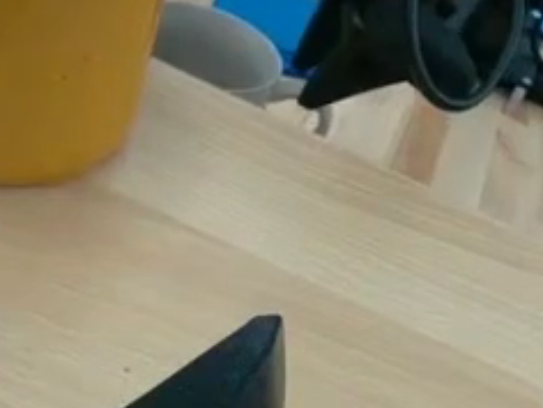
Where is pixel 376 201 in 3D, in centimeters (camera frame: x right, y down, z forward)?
(4.5, -0.1, 31.7)

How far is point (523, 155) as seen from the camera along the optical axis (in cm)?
69.5

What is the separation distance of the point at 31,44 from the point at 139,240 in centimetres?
7.4

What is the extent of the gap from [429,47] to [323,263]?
150 millimetres

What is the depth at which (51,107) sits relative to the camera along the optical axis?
23.9 cm

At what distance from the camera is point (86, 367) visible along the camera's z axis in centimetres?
21.4

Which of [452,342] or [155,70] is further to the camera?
[155,70]

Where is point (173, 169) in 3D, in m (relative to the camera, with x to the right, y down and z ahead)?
(-0.037, -0.013, 0.295)

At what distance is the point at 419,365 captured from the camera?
0.839 feet

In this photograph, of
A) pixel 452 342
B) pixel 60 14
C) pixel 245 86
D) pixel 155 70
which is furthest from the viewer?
pixel 245 86

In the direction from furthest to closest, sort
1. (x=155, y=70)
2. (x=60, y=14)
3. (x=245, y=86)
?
(x=245, y=86), (x=155, y=70), (x=60, y=14)

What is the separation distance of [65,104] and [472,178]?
0.46m

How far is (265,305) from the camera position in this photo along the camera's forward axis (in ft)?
0.83

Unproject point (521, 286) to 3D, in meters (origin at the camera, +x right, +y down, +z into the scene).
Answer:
(0.105, 0.035, 0.304)

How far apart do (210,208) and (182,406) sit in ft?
0.69

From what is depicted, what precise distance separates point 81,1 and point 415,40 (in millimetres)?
195

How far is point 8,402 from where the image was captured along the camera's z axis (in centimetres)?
19.9

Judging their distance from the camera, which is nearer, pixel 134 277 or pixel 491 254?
pixel 134 277

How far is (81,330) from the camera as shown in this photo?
0.22 m

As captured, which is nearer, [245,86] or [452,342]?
[452,342]

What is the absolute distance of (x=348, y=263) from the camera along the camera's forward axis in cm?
28.3

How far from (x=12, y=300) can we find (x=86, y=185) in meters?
0.06

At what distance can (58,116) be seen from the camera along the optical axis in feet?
0.80
